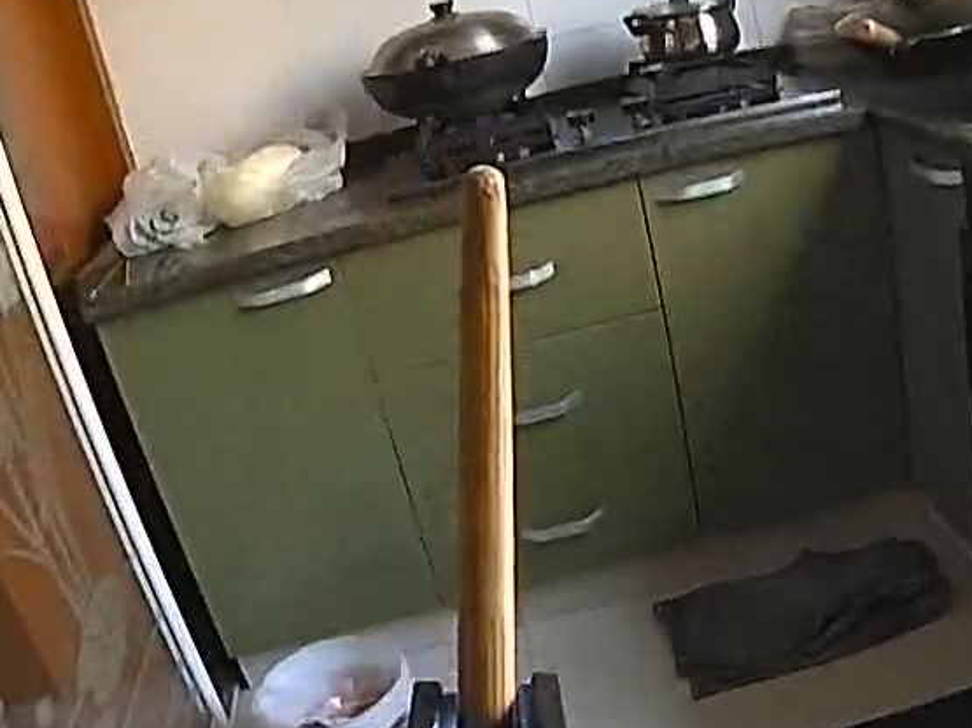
### Does the right half of the photo contain more or less of the white bucket seen at 335,699 than the left half?
less

### To get the white bucket seen at 335,699 out of the picture by the longest sideways route, do I slide it left or right?
right

